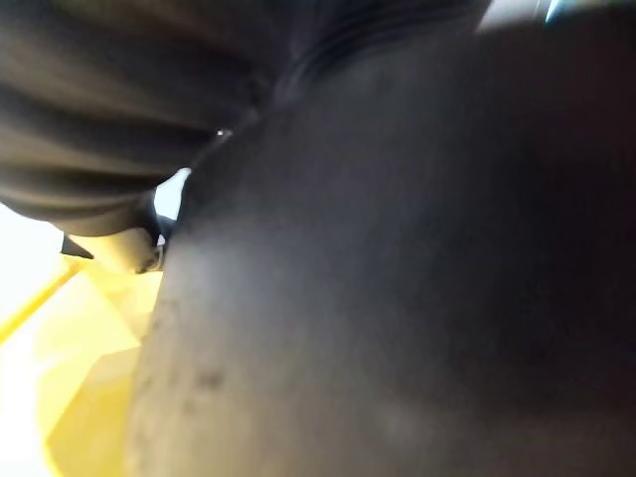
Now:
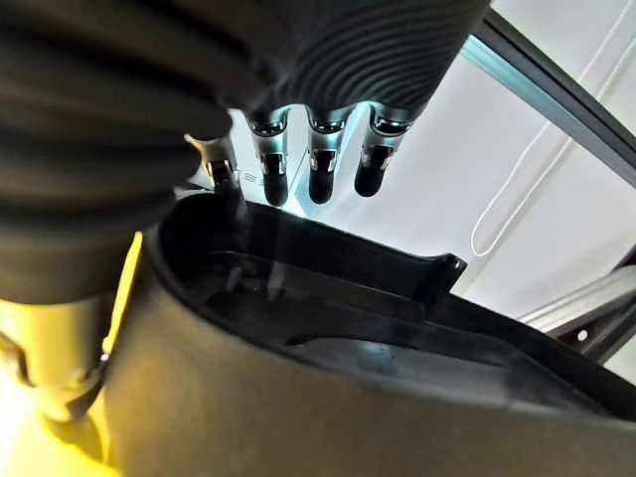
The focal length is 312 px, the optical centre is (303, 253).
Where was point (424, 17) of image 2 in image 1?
moved
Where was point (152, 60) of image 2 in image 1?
on the gripper
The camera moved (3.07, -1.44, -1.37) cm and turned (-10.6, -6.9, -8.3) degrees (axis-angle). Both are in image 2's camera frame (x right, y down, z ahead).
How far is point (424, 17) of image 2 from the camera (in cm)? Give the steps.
Match in image 1: it moved, so can't triangulate
Depth by eye ≈ 6.4 cm
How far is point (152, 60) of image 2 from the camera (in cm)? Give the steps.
Match in image 1: it moves with the camera, so can't triangulate
Depth by eye ≈ 4.7 cm
